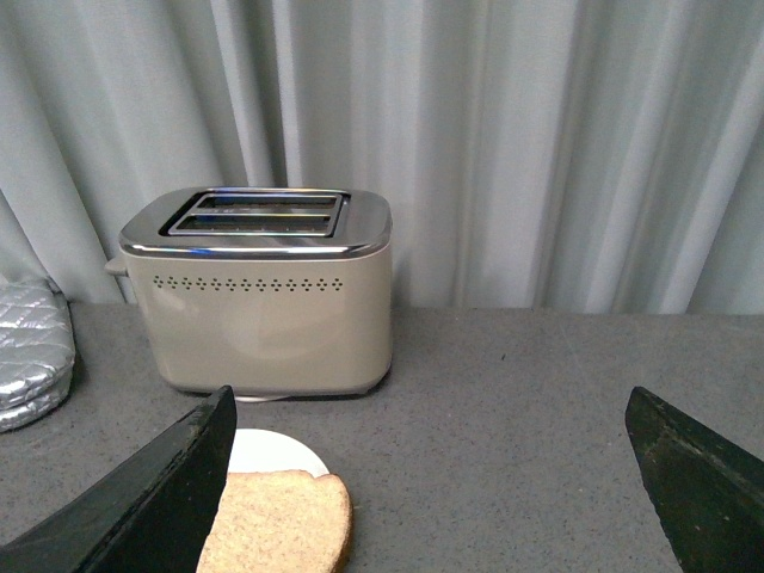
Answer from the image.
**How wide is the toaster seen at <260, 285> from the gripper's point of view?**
roughly 237 millimetres

